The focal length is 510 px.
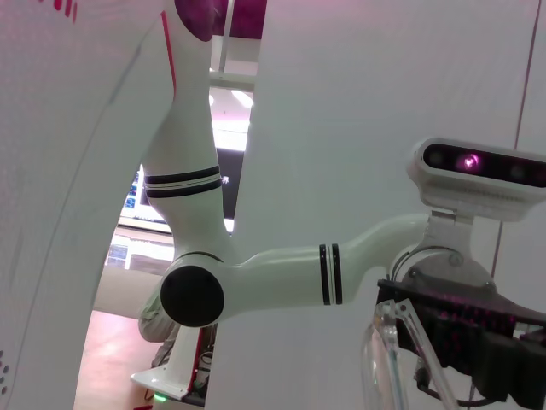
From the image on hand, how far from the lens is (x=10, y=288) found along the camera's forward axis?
22.6cm

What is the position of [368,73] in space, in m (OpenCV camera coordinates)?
(0.124, -0.184, 0.714)

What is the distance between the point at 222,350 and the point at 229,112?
3.12 m

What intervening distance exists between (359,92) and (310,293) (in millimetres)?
349

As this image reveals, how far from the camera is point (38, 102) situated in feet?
0.72

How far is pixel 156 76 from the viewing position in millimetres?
334

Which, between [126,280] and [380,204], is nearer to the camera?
[380,204]

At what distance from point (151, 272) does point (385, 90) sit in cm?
356.6

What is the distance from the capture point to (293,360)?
0.74 m

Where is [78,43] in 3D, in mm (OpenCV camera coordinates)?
(-91, -74, 236)

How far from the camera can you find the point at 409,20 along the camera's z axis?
0.70m

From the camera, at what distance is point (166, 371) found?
2.14 meters

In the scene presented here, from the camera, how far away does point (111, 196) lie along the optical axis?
0.30 metres

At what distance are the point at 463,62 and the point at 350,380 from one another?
452mm

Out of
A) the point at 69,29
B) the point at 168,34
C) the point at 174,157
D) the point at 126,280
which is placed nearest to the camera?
the point at 69,29

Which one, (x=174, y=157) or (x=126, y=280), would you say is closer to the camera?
(x=174, y=157)

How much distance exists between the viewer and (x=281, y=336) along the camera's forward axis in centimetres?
75.0

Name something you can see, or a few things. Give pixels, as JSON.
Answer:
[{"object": "glasses", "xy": [386, 360]}]
